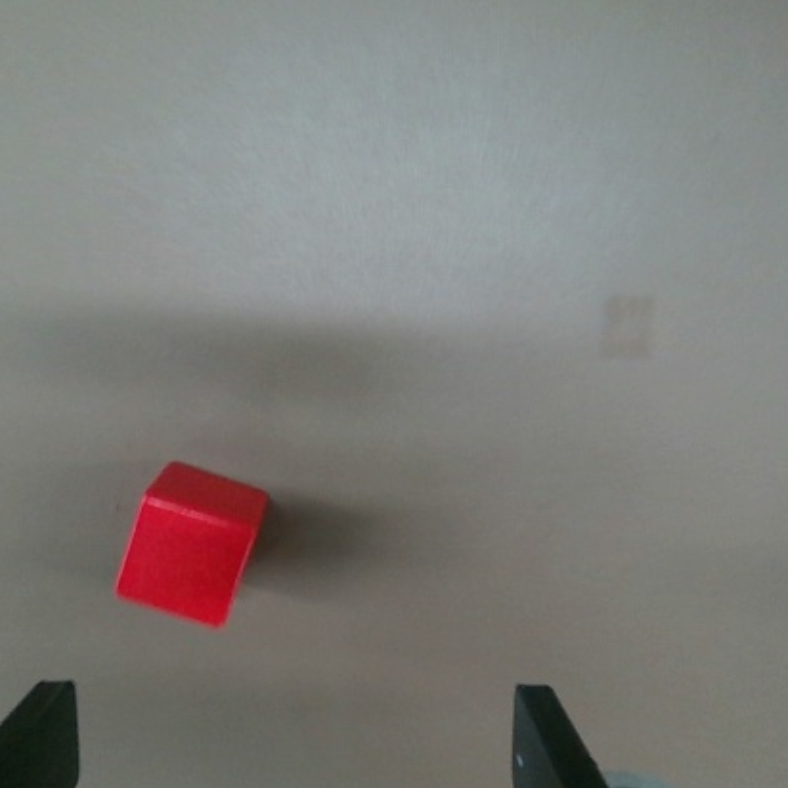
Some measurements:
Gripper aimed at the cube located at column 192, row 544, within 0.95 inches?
No
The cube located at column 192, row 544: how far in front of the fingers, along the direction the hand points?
0.146 meters
